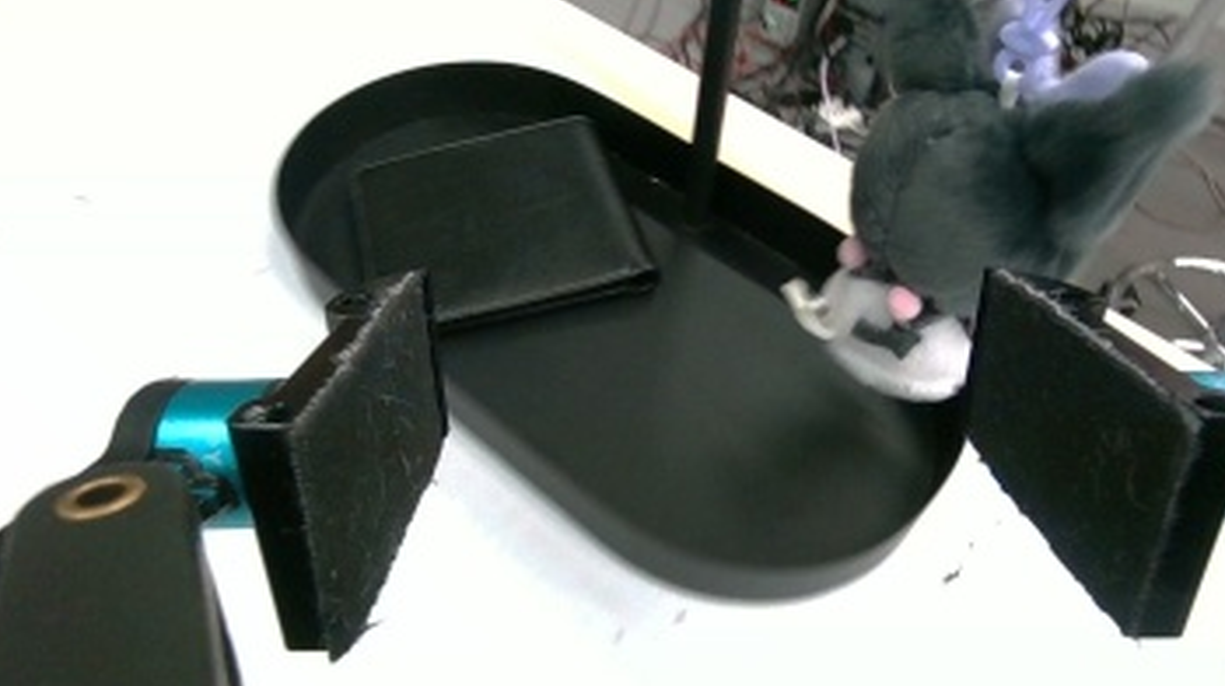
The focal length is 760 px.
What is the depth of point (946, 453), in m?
0.253
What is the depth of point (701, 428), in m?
0.280
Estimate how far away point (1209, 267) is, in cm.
122.8
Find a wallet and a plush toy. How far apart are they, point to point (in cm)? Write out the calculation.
Wallet: at (491, 211), depth: about 31.9 cm
Plush toy: at (1013, 152), depth: about 20.6 cm
Gap in the image plane: about 16.4 cm
Depth gap = 31.9 - 20.6 = 11.3 cm
Straight-line distance = sqrt(gap in the image plane^2 + depth gap^2) = sqrt(16.4^2 + 11.3^2) = 19.9 cm
